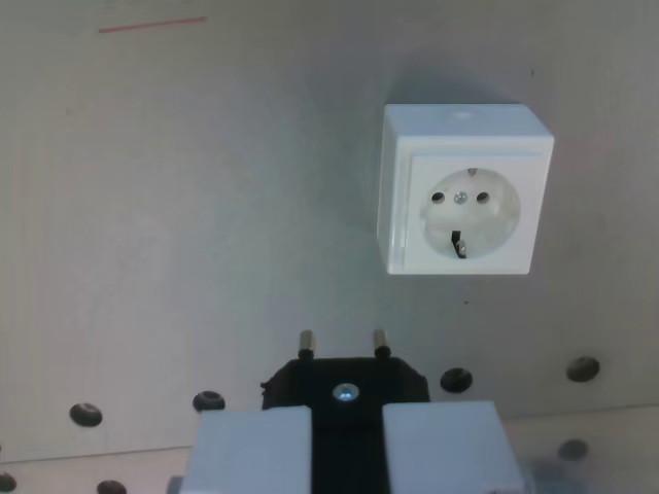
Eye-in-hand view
Prompt: Distance of the surface at (x=379, y=23) from the lens?
Response: approx. 10.5 inches

Prompt: Distance between the surface at (x=76, y=285) and the surface at (x=344, y=129) please
Response: approx. 6.2 inches

Prompt: Would you say the surface at (x=601, y=200) lies more than 25 inches from where the camera is? Write 1 for yes and 0 for no.
Response: 0

Prompt: I want to know how far the surface at (x=344, y=129) is from the camera.
Response: approx. 11.3 inches

Prompt: What's the depth of the surface at (x=32, y=288) in this frame?
Response: approx. 12.6 inches

Prompt: Compute the depth of the surface at (x=146, y=311) in camera coordinates.
Response: approx. 12.9 inches

